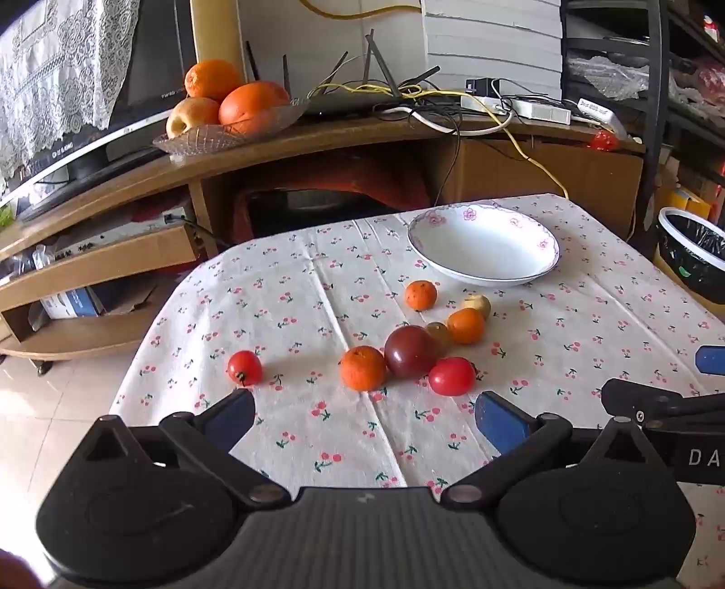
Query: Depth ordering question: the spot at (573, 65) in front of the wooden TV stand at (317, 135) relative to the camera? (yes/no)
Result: No.
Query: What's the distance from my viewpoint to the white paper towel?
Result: Not in frame.
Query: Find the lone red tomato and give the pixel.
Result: (244, 368)
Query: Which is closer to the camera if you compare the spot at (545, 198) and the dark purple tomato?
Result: The dark purple tomato.
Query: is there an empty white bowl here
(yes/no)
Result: Yes.
